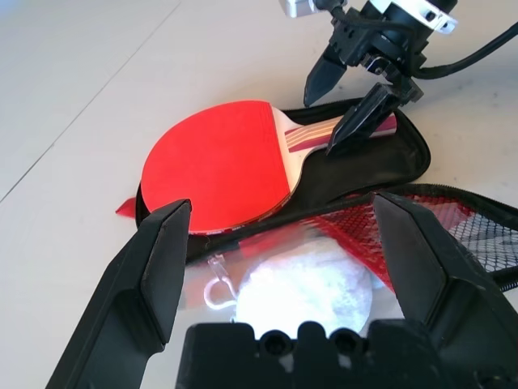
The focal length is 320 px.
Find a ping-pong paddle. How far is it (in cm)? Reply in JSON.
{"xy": [232, 158], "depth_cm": 28.5}
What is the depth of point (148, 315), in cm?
8.3
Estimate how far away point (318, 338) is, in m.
0.06
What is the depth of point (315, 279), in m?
0.20
